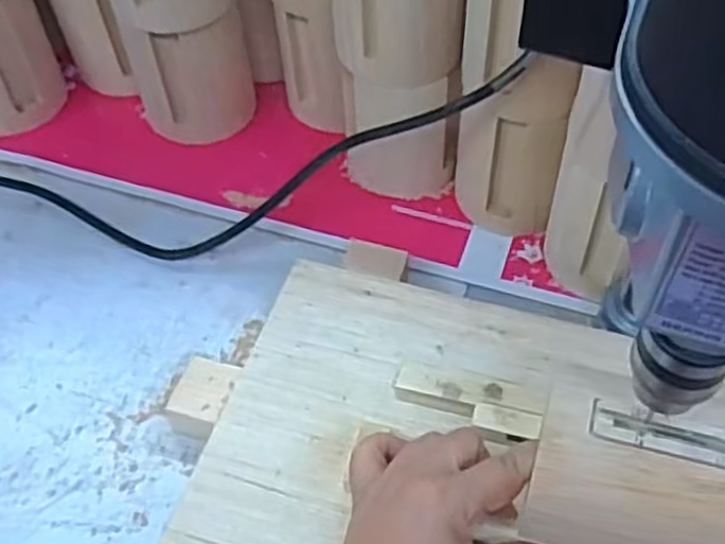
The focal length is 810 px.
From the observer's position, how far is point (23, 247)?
0.557 m

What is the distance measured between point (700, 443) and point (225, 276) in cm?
31.6

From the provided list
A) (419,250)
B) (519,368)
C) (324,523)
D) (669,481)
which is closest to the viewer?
(669,481)

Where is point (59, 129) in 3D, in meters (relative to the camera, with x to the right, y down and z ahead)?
(-0.220, -0.104, 0.624)

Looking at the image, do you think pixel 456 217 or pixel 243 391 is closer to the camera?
pixel 243 391

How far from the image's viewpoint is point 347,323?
1.530 ft

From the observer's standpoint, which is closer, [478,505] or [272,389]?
[478,505]

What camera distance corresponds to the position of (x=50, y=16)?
0.615 metres

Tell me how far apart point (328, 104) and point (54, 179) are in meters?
0.197

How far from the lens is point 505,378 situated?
0.436 meters

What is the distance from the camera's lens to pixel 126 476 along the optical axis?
45.0 centimetres

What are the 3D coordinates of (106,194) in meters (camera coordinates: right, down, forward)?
(-0.175, -0.053, 0.582)

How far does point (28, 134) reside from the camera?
0.622m

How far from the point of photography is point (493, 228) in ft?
1.782

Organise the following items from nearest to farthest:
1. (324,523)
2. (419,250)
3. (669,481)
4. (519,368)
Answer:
1. (669,481)
2. (324,523)
3. (519,368)
4. (419,250)

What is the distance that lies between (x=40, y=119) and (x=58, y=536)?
1.058 ft

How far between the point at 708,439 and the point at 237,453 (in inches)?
8.99

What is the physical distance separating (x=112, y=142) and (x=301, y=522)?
1.098 feet

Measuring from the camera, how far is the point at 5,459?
459 mm

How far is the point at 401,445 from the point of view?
0.396 metres

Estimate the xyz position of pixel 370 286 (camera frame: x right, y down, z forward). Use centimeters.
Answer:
(0.5, 0.9, 48.5)

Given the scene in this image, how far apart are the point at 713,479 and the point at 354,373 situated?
19.8 cm

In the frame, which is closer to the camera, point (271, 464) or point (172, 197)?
point (271, 464)
